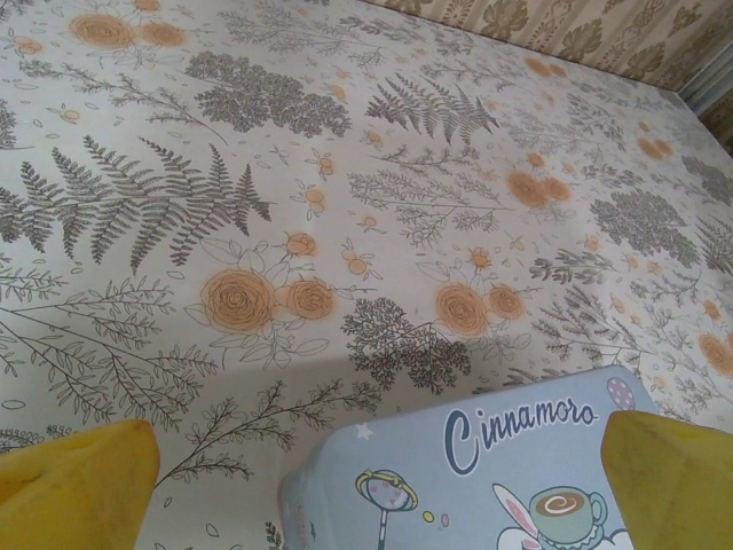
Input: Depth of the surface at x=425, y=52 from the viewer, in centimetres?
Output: 49.1
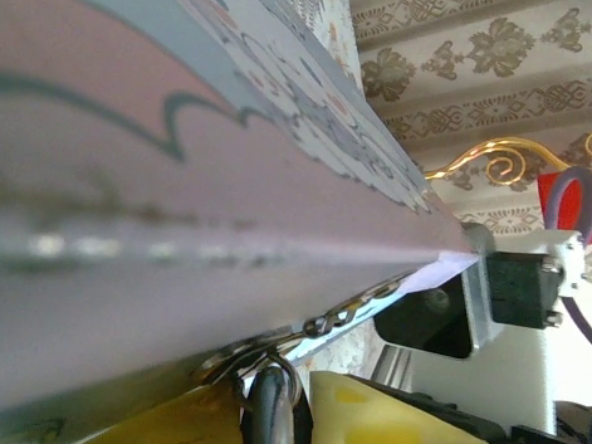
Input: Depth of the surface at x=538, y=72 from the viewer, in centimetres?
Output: 58.7
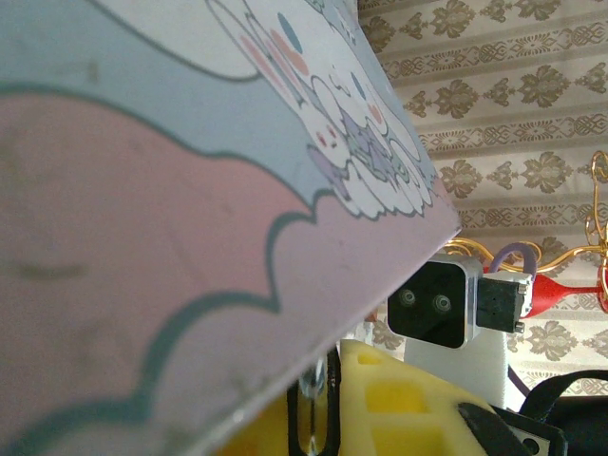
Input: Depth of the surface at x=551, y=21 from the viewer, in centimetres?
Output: 59.5
